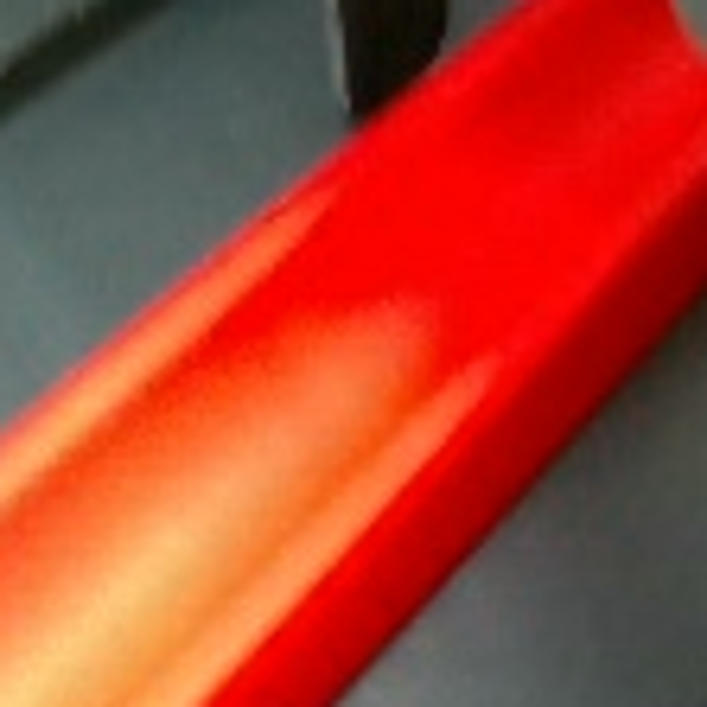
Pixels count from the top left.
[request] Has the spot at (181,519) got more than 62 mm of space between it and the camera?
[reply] yes
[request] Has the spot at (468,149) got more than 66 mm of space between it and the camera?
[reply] yes
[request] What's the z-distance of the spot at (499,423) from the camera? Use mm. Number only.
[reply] 122
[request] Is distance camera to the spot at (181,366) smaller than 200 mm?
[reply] yes
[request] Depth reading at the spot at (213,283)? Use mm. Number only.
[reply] 131
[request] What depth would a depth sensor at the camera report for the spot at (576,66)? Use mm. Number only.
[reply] 153
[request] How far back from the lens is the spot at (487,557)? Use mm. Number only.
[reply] 134
